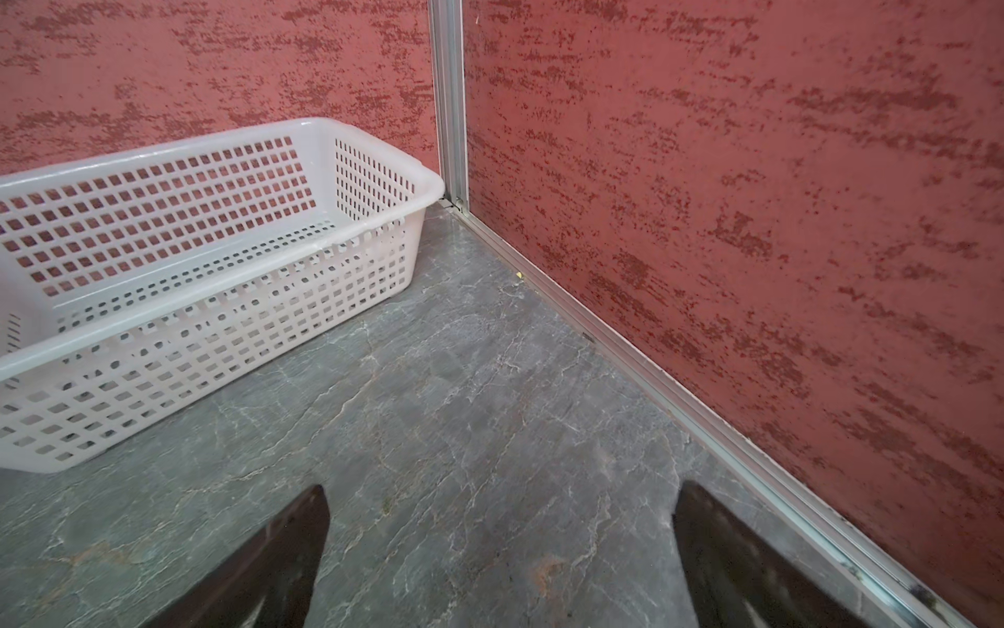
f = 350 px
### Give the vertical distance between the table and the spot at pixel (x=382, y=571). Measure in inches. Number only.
0.0

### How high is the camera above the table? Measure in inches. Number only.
9.2

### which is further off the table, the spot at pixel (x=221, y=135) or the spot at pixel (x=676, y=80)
spot at pixel (x=676, y=80)

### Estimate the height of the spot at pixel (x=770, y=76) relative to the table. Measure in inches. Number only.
7.6

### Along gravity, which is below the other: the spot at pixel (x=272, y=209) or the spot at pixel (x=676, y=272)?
spot at pixel (x=272, y=209)

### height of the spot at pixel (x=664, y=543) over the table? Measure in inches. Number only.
0.0

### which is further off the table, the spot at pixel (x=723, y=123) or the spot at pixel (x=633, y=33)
spot at pixel (x=633, y=33)

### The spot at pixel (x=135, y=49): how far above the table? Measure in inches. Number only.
7.0

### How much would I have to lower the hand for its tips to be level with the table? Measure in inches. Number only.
5.3

